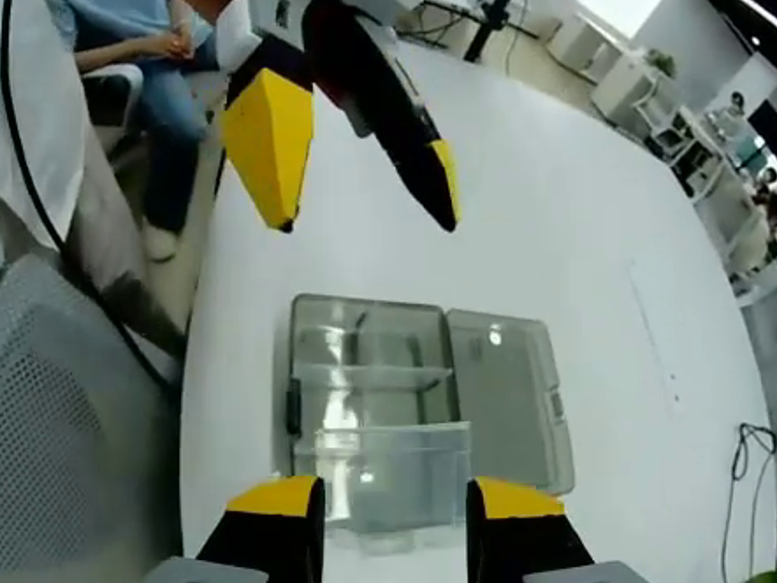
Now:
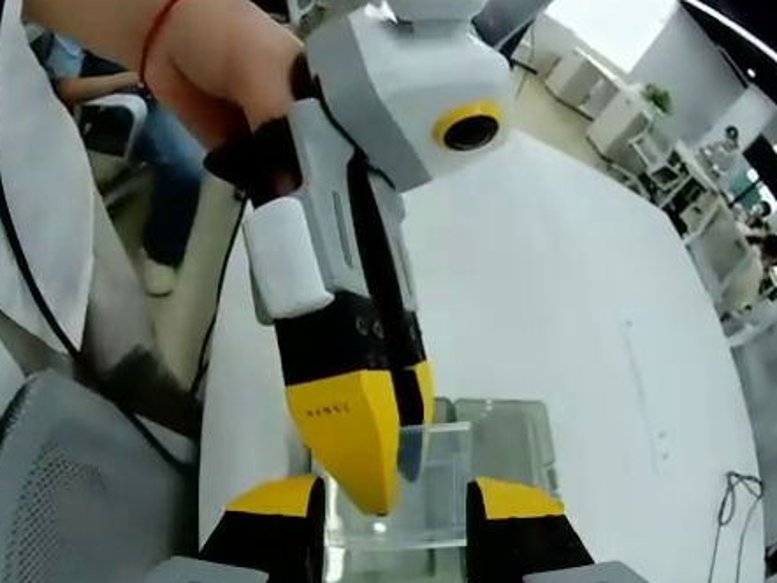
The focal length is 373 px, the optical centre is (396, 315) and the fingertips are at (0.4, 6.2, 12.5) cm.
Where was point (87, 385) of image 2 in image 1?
[69, 279]
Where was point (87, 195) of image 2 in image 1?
[79, 115]
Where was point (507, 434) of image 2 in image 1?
[506, 354]
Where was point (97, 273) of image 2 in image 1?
[86, 187]
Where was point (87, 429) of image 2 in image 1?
[64, 320]
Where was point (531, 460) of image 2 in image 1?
[534, 384]
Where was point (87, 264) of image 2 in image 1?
[76, 174]
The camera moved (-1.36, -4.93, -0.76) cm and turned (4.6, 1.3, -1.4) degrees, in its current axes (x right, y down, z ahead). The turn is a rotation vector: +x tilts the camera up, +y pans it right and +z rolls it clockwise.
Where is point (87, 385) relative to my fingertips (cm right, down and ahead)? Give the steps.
Match in image 1: (69, 279)
Lens distortion: too large to triangulate
Depth ~ 14.2 cm
Right of the camera ~ -16.2 cm
Down from the camera ~ 3.6 cm
Offset = (right, down, depth) - fingertips = (-16.2, 3.6, 14.2) - (0.4, 6.2, 12.5) = (-16.6, -2.6, 1.7) cm
Between the fingers? no
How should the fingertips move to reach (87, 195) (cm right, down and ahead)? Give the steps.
Match in image 1: (79, 115)
Lens distortion: too large to triangulate
Depth ~ 16.6 cm
Right of the camera ~ -19.7 cm
Down from the camera ~ -7.6 cm
Offset = (right, down, depth) - fingertips = (-19.7, -7.6, 16.6) - (0.4, 6.2, 12.5) = (-20.1, -13.8, 4.1) cm
Between the fingers? no
